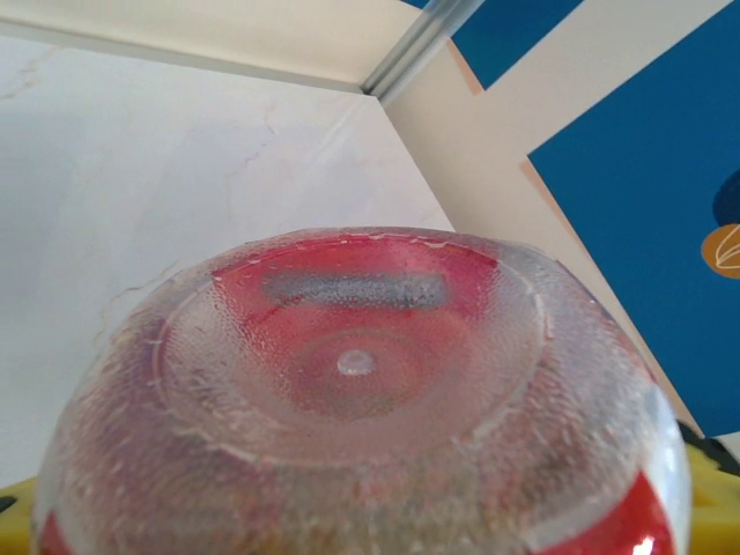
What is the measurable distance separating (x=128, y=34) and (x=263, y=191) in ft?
0.648

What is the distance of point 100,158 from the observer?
352mm

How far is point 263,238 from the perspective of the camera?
0.417 metres

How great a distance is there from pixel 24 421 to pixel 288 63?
1.645 feet

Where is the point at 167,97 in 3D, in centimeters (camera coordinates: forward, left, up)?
(42.6, 19.2, 16.9)

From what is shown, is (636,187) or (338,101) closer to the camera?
(636,187)

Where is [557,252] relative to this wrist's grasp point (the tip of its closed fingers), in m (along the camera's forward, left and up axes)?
(0.520, -0.252, 0.068)

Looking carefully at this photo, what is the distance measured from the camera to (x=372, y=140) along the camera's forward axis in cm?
62.8

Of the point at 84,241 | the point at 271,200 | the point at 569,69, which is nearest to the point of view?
the point at 84,241

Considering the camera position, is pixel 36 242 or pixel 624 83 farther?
pixel 624 83

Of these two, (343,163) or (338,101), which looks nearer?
(343,163)

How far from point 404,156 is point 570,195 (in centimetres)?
23.5

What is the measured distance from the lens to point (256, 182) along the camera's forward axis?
449 millimetres

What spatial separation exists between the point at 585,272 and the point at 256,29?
0.503 meters

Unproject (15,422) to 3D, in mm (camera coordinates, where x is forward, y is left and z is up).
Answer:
(246, 194, -80)

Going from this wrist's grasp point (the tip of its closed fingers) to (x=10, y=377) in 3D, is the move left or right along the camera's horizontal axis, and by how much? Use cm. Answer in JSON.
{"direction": "left", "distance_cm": 20.4}

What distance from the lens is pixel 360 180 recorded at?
563 millimetres

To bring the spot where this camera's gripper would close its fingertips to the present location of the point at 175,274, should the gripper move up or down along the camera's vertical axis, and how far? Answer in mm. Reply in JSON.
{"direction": "up", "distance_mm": 37}

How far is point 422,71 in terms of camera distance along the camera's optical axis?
0.688 metres

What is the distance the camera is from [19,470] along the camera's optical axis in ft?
0.780

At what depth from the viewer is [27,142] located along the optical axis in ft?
1.057

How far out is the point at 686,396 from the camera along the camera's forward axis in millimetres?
551

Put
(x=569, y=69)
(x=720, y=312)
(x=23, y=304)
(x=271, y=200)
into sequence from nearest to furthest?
(x=23, y=304) → (x=271, y=200) → (x=720, y=312) → (x=569, y=69)

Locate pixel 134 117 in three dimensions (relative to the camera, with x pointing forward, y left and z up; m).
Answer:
(0.391, 0.205, 0.138)

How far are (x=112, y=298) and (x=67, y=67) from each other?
21.2cm

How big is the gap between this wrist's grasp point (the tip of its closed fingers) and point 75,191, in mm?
333

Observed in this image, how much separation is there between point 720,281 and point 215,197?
1.803ft
